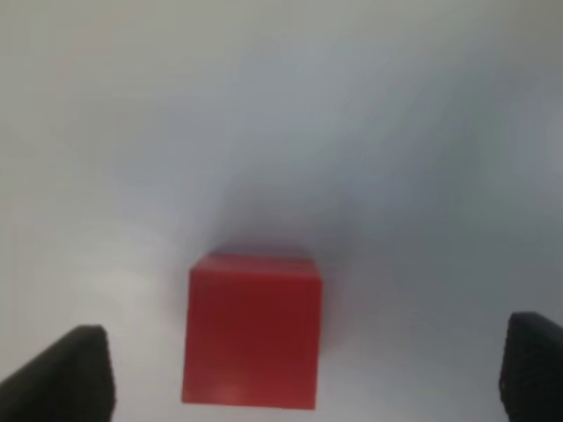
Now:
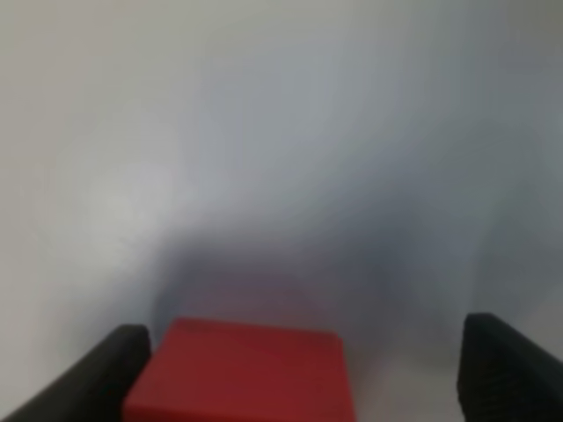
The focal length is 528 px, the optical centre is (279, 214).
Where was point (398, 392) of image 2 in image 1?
[335, 284]
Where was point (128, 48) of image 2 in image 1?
[167, 82]
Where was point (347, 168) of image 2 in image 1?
[298, 148]
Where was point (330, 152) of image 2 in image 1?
[287, 139]
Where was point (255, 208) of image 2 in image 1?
[243, 174]
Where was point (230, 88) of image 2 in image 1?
[226, 103]
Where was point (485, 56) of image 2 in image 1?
[372, 82]
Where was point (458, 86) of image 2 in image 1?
[358, 99]
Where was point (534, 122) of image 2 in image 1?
[403, 118]
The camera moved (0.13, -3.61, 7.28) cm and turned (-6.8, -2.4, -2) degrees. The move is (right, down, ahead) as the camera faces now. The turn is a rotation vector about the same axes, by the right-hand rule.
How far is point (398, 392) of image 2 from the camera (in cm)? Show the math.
Match in image 1: (335, 284)
Lens distortion: small
Corrected for the turn = (335, 284) rotated by (6.8, 2.4, 2) degrees = (356, 223)
Disparity in y = 223 - 392 = -169 px
Pixels from centre = 223 - 214 = 9 px
Depth = (focal length * move down - pixels from centre * move ahead) / disparity = (528 * (-3.61) - 9 * 7.28) / (-169) = (-1906.08 - 65.52) / (-169) = -1971.6 / (-169) = 11.7 cm
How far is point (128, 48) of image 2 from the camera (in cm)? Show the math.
Match in image 1: (167, 82)
Lens distortion: small
Corrected for the turn = (167, 82) rotated by (6.8, 2.4, 2) degrees = (192, 11)
Disparity in x = 192 - 128 = 64 px
Pixels from centre = 192 - 279 = -87 px
Depth = (focal length * move right - pixels from centre * move ahead) / disparity = (528 * 0.13 - (-87) * 7.28) / 64 = (68.64 - (-633.36)) / 64 = 702 / 64 = 11.0 cm
